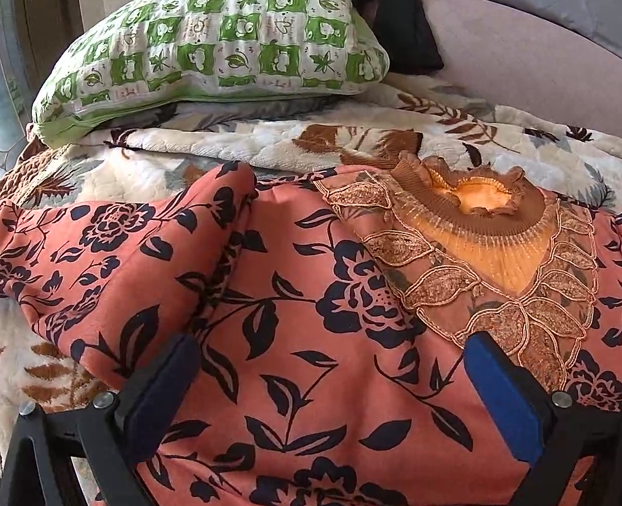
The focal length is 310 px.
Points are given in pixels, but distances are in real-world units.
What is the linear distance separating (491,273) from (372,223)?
9.4 cm

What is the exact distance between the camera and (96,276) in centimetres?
18.2

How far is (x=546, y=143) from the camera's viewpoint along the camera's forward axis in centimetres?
32.7

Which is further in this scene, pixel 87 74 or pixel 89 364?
pixel 87 74

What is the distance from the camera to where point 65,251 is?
210mm

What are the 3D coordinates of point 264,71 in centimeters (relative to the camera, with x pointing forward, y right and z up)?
(30.0, -5.5, 20.0)

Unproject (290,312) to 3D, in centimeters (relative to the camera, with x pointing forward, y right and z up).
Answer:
(17.5, -1.2, -3.4)

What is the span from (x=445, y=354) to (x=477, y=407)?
0.037 metres

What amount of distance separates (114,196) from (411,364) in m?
0.298

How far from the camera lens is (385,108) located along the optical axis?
0.375m

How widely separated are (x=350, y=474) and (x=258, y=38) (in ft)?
1.232

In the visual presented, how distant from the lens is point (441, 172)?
10.42 inches

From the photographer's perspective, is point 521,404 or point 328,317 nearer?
point 521,404

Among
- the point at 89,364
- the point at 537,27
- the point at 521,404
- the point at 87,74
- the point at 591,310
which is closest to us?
the point at 521,404

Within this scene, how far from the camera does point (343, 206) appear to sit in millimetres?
228

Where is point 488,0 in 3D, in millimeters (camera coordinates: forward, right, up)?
(358, 319, 466)

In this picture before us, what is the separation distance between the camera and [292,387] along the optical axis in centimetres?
14.1

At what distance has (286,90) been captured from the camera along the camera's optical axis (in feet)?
1.063

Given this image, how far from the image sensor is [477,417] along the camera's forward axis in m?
0.126

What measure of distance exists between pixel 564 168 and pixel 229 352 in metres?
0.426

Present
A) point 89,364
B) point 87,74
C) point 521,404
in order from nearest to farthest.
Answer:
point 521,404, point 89,364, point 87,74

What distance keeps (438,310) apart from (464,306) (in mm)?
19

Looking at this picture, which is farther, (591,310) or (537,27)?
(537,27)
